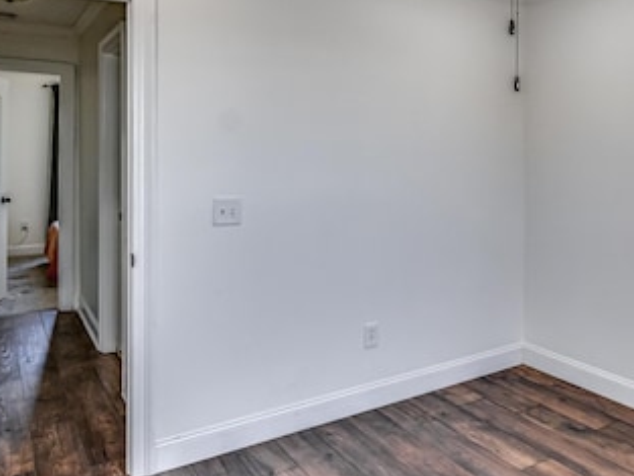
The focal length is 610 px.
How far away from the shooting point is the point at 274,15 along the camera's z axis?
2.97m

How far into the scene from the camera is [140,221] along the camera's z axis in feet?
9.29

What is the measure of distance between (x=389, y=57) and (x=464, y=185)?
90 centimetres

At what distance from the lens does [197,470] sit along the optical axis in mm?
2951

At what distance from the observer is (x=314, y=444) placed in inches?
122

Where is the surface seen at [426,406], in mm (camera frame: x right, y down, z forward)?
(623, 931, 3456)

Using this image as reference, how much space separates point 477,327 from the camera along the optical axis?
3785mm

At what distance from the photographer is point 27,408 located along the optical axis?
3.79 meters

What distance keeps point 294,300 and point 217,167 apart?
78 centimetres

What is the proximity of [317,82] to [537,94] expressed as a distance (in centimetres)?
148

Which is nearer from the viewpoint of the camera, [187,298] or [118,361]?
[187,298]

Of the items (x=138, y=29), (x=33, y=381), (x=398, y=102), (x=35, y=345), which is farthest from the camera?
(x=35, y=345)

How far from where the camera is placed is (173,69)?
2.78 meters

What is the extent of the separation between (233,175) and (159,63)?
588 millimetres

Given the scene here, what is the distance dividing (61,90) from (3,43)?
53 centimetres

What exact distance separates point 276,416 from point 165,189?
124 centimetres

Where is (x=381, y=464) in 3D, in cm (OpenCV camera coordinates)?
(31, 102, 286)

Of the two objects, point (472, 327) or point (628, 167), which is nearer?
point (628, 167)

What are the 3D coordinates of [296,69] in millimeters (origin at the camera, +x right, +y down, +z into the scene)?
(-92, -840, 3051)

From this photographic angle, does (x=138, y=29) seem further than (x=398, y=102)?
No

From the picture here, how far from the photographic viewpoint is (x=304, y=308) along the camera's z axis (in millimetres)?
3237

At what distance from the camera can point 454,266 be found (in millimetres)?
3653

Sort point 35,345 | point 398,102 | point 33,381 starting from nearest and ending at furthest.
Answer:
1. point 398,102
2. point 33,381
3. point 35,345
